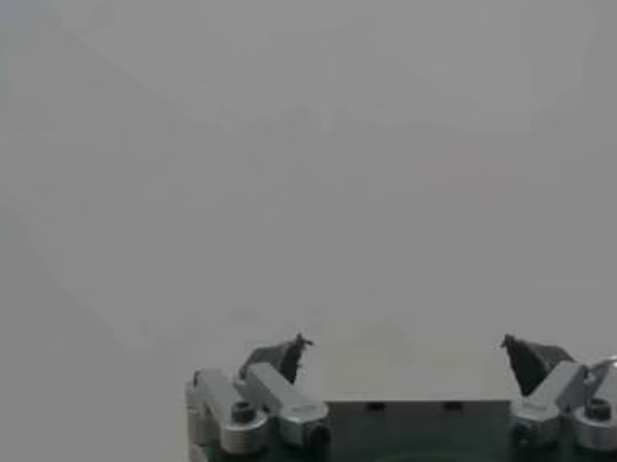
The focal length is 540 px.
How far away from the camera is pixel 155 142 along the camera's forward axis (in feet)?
2.200

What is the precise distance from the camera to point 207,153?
0.668 m

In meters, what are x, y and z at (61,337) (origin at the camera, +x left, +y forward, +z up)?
(0.281, 0.655, -0.122)

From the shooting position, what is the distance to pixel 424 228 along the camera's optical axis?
641 mm

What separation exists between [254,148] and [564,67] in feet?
1.303

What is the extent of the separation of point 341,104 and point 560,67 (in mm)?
279

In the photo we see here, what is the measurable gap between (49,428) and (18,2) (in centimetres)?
50.2

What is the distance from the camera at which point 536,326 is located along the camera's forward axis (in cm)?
62.2

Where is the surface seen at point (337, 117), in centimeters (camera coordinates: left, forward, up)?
(-3.7, 65.4, 13.8)

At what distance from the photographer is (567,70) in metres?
0.630

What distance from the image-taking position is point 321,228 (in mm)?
653

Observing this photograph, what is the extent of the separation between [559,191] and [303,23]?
377 mm

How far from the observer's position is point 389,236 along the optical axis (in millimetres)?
646

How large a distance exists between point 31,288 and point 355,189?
15.42 inches

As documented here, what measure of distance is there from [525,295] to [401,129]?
0.832ft

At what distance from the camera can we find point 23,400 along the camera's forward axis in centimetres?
64.9

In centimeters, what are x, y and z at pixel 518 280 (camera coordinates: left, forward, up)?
(-25.7, 63.0, -6.1)

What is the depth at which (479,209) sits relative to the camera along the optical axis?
2.086 ft
